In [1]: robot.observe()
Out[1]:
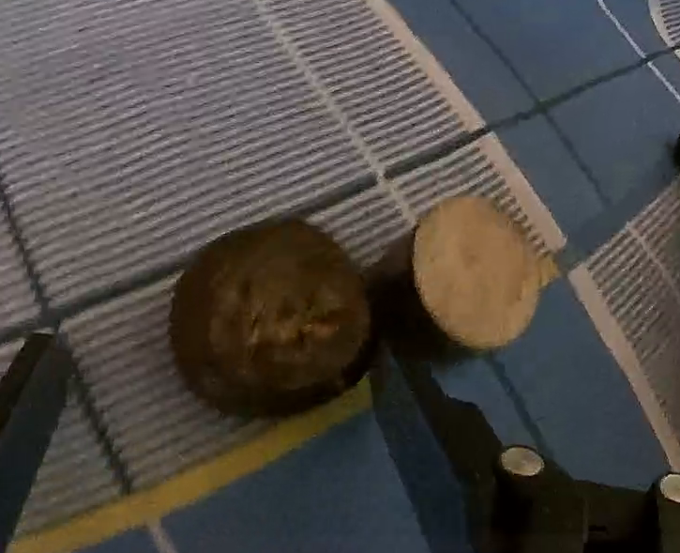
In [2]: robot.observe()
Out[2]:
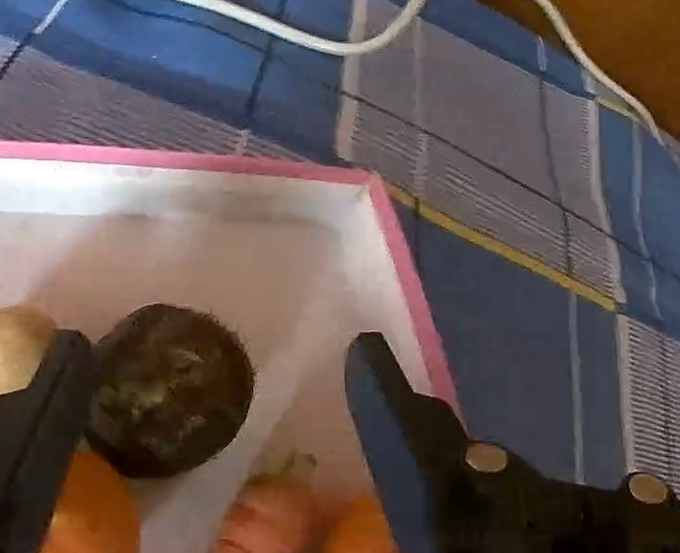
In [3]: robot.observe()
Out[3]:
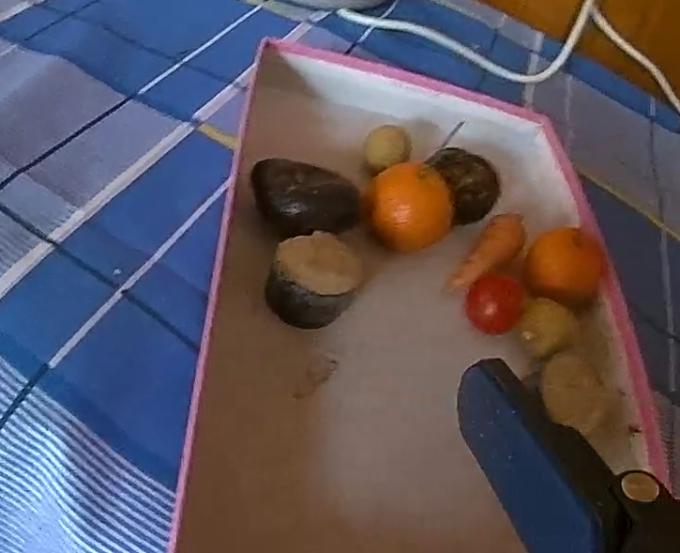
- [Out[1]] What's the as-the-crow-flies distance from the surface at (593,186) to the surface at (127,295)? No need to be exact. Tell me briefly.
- Looks like 6 inches.
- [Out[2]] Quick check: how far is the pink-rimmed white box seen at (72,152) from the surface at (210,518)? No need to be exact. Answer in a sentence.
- The distance is about 4 inches.
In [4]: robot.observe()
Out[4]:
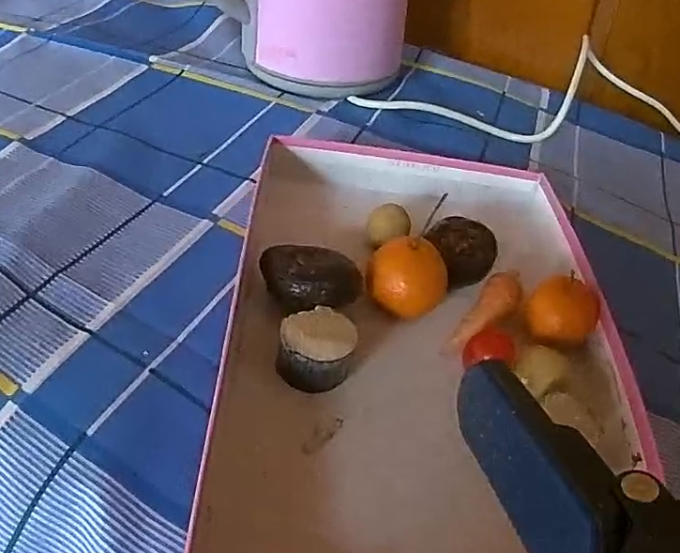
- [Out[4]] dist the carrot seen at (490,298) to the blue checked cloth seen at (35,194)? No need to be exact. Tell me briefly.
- Around 11 inches.
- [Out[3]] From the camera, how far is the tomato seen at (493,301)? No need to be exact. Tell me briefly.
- Somewhere near 10 inches.
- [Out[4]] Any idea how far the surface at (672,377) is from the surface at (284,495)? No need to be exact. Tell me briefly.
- Approximately 9 inches.
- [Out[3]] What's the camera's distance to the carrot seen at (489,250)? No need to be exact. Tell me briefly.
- Around 11 inches.
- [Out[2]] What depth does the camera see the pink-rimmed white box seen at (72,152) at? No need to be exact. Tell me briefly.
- About 6 inches.
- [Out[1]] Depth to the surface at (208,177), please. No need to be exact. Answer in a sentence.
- The camera is 6 inches from the surface at (208,177).
